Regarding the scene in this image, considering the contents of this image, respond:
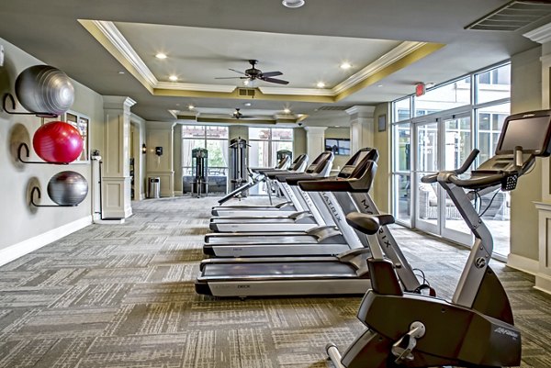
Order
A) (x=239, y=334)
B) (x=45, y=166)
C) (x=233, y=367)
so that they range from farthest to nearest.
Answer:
1. (x=45, y=166)
2. (x=239, y=334)
3. (x=233, y=367)

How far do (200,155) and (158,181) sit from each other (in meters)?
1.68

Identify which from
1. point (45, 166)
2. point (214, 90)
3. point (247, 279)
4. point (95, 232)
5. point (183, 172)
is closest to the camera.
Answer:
point (247, 279)

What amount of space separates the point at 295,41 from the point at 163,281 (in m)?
3.44

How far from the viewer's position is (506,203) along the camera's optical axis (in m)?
4.85

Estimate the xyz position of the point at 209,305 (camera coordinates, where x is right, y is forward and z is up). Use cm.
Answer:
(-52, 309, -96)

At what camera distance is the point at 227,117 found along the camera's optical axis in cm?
1318

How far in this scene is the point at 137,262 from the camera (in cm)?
438

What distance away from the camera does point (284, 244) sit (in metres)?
4.45

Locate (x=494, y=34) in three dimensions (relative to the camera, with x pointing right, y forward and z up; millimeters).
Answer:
(2156, 3836, 1473)

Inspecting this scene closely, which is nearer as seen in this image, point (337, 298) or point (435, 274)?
point (337, 298)

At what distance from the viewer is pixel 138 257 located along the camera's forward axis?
464 centimetres

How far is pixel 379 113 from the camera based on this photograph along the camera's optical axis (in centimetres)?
828

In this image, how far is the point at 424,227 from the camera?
668 cm

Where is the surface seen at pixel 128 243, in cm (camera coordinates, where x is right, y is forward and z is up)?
(-205, 542, -83)

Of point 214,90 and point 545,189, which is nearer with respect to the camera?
point 545,189

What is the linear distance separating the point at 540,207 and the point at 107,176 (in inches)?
278

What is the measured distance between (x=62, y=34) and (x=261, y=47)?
2.45 m

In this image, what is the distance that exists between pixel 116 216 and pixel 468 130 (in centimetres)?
639

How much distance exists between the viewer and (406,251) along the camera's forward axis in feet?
16.6

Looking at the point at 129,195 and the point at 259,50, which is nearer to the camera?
the point at 259,50

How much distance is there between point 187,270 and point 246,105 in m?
5.83

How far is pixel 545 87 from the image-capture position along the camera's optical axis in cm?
360
